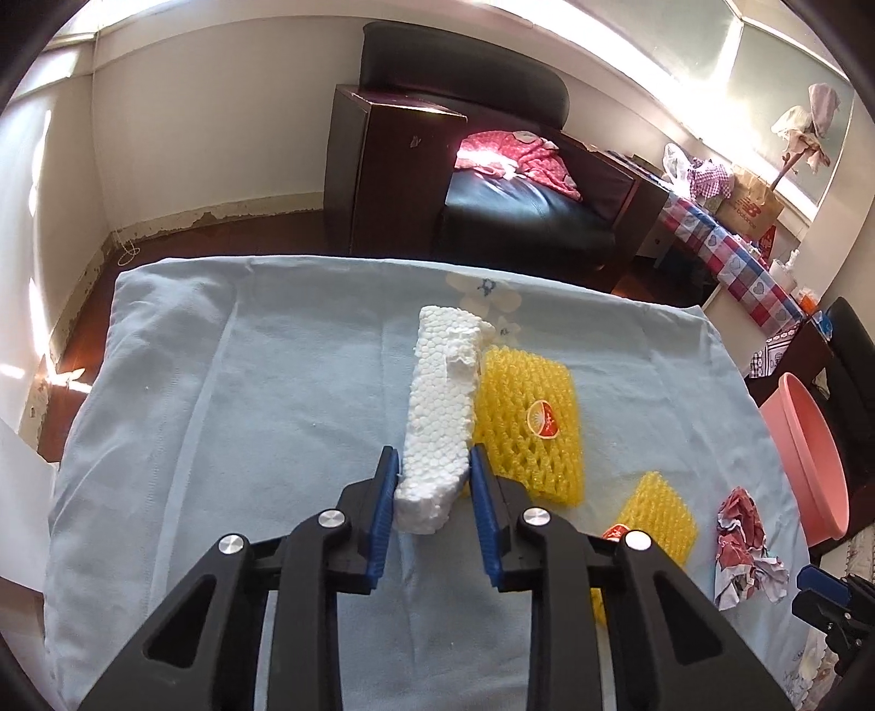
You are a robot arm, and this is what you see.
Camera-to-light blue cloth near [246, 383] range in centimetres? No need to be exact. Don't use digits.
fourteen centimetres
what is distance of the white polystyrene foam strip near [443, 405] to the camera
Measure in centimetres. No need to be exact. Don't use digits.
thirteen centimetres
